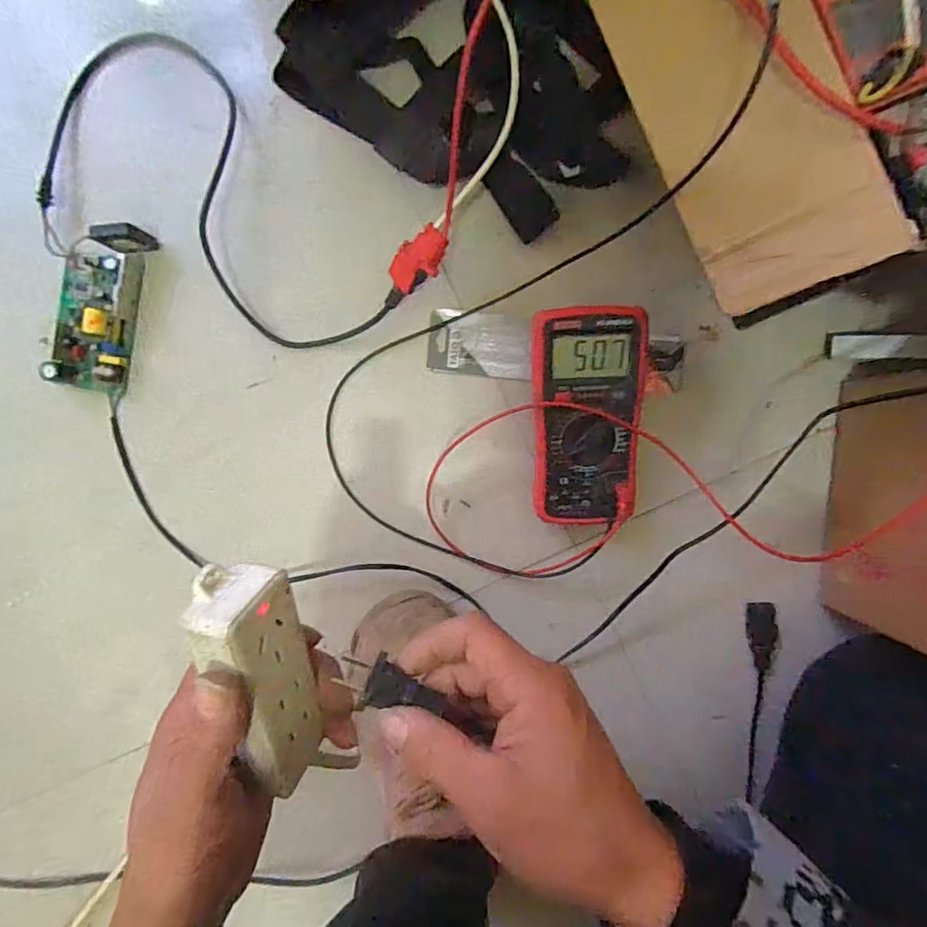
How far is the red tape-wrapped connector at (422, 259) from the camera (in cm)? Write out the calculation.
Endpoints: (391, 280), (447, 238)
Physical span: about 5.9 cm
Apparent span = sqrt((447 - 391)^2 + (280 - 238)^2) = 70 px
Focal length: about 540 px
Distance = focal length * physical span / apparent span = 540 * 5.9 / 70 = 45.5 cm
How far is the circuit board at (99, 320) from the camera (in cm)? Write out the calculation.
Endpoints: (121, 222), (81, 389)
Physical span: about 15.9 cm
Apparent span = sqrt((121 - 81)^2 + (389 - 222)^2) = 172 px
Distance = focal length * physical span / apparent span = 540 * 15.9 / 172 = 49.9 cm
